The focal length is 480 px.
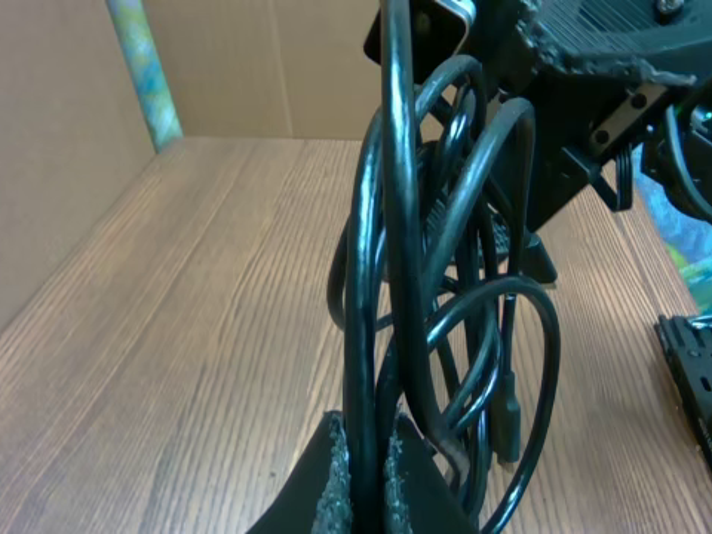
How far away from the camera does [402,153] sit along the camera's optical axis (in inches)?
3.24

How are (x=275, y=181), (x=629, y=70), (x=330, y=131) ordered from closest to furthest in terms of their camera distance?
(x=629, y=70) → (x=275, y=181) → (x=330, y=131)

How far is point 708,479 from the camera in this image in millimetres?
398

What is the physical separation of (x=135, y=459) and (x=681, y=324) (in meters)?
0.562

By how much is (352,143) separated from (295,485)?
84.2 centimetres

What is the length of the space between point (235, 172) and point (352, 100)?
0.233m

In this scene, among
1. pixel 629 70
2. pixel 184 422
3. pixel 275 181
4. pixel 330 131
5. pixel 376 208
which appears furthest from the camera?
pixel 330 131

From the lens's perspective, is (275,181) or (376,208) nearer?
(376,208)

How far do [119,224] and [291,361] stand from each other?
14.98 inches

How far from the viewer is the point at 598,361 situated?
0.494 m

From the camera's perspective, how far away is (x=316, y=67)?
0.795m

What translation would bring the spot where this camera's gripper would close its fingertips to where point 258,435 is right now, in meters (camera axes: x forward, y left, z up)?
(0.361, 0.094, -0.124)

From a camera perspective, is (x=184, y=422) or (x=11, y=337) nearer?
(x=184, y=422)

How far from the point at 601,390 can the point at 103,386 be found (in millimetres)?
508

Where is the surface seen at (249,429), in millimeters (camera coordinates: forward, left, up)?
(461, 100, -154)

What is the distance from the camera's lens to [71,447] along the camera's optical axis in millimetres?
459

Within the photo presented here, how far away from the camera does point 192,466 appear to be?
0.437m

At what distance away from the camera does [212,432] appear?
462 millimetres

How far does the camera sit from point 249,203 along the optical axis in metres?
0.743

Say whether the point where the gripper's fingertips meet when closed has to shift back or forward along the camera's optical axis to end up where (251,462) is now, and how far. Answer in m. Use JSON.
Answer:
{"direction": "forward", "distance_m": 0.342}

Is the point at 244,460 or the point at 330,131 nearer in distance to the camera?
the point at 244,460

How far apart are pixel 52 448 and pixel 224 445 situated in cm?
16.2

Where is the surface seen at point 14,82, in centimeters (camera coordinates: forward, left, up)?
(57.4, 39.7, 21.5)

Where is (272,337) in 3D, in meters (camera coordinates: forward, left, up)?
(0.544, 0.093, -0.079)

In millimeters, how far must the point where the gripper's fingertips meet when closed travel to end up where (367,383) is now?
17

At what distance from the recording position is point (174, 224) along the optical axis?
0.713m

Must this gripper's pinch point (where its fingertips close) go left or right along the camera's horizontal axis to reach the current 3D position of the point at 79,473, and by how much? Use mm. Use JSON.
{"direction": "left", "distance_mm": 251}
